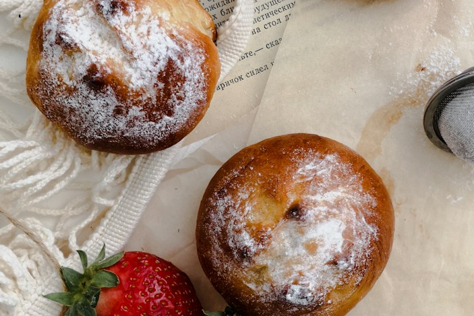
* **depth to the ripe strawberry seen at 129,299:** 12.6 inches.
